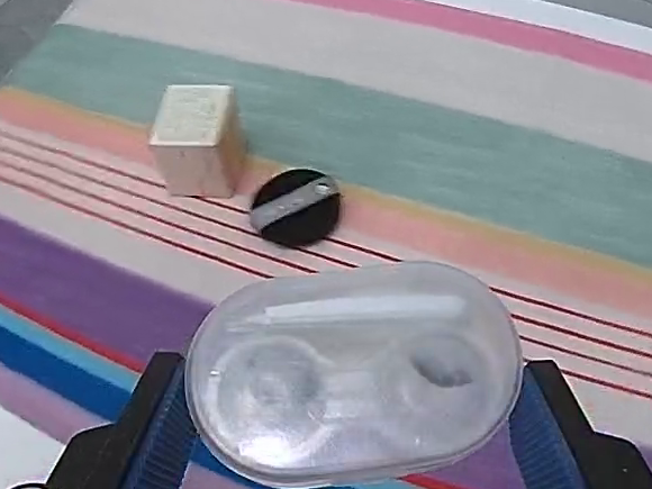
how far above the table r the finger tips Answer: 21.6 centimetres
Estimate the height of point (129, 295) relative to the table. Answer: 0.0 centimetres
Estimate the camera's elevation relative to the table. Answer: 33.9 centimetres
